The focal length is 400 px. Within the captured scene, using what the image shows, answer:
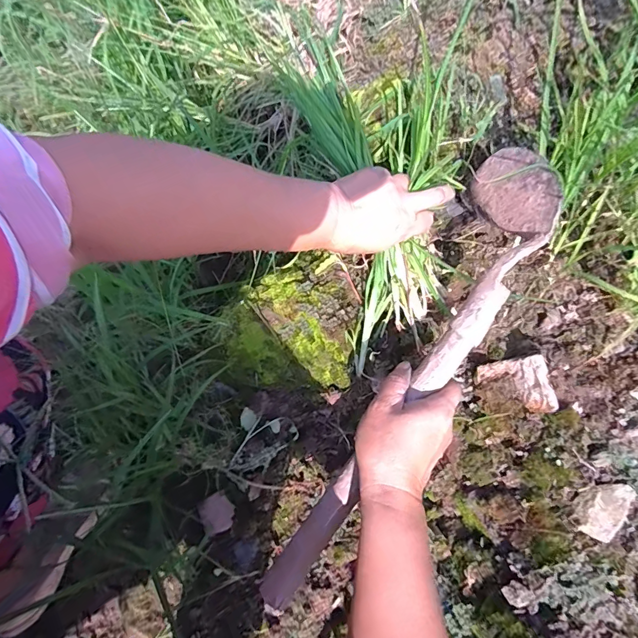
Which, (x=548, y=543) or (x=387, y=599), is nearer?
(x=387, y=599)

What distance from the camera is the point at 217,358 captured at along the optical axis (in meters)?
0.486

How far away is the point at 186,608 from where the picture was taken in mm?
526

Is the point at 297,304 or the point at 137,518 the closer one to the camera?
the point at 297,304

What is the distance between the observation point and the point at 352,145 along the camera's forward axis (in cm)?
39.1

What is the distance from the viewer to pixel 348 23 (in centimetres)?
55.5

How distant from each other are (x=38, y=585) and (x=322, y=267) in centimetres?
56.9

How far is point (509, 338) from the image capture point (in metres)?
0.412

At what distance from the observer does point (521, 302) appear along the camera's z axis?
412mm

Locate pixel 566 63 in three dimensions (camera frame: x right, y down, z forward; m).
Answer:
(0.283, -0.292, 0.452)

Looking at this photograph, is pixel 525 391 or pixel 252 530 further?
pixel 252 530

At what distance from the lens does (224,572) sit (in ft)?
1.738

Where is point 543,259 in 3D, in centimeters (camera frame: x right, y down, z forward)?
(23.3, -6.2, 41.0)

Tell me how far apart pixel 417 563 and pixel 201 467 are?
349mm

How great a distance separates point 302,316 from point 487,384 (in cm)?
20.7

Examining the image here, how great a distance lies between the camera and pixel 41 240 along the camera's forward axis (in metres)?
0.202

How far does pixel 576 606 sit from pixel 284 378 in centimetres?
33.6

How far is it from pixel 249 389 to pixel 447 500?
30.1 centimetres

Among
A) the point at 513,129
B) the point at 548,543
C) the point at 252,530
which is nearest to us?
the point at 548,543

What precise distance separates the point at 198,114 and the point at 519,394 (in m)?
0.557

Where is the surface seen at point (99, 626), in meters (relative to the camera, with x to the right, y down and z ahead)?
(-0.306, 0.428, 0.551)

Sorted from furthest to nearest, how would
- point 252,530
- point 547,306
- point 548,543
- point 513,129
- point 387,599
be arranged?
1. point 252,530
2. point 513,129
3. point 547,306
4. point 548,543
5. point 387,599

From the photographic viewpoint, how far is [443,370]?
13.30 inches
